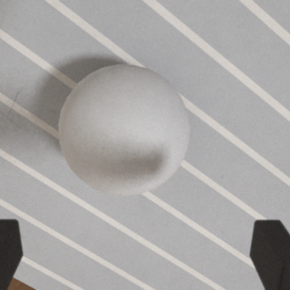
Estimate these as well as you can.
the ball at 124,130 observed depth = 144 mm
foreground pick, the point at 60,288 vs the point at 100,16 = The point at 100,16
spatial distance the ball at 124,130 to the point at 145,231 = 117 mm
